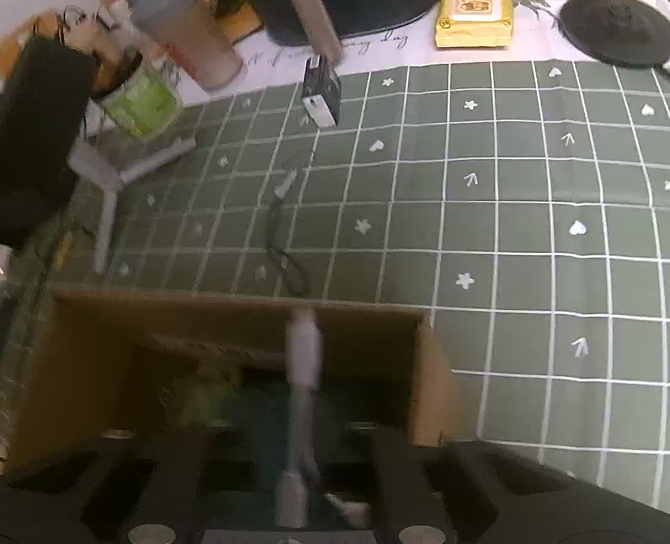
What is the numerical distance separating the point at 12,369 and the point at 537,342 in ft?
2.112

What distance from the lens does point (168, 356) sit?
13.46 inches

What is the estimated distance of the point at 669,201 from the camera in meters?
0.324

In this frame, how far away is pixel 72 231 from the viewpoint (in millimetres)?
602

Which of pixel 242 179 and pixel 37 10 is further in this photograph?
pixel 37 10

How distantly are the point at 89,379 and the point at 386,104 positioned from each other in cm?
40.3

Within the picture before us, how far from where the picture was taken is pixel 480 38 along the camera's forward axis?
457 mm

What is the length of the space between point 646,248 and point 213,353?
1.143 ft

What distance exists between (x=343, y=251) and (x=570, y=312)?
0.673 feet

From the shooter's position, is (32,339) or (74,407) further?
(32,339)

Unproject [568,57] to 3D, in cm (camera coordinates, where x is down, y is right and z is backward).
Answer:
(-24.1, 26.6, -43.0)

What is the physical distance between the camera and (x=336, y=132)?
491mm

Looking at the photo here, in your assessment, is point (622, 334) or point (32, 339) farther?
point (32, 339)

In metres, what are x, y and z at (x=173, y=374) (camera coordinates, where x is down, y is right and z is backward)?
(0.082, -0.128, -0.345)

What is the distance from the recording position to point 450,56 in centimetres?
48.7

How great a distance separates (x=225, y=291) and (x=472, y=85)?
0.341 m

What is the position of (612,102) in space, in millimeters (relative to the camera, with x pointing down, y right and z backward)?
(-175, 287, -386)

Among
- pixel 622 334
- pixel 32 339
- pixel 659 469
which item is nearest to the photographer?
pixel 659 469

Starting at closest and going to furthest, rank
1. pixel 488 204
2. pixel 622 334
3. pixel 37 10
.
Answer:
1. pixel 622 334
2. pixel 488 204
3. pixel 37 10

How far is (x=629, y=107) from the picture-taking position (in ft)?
1.237

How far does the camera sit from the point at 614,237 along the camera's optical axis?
0.332 meters

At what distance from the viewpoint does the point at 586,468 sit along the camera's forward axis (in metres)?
0.269

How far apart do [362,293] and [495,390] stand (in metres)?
0.139
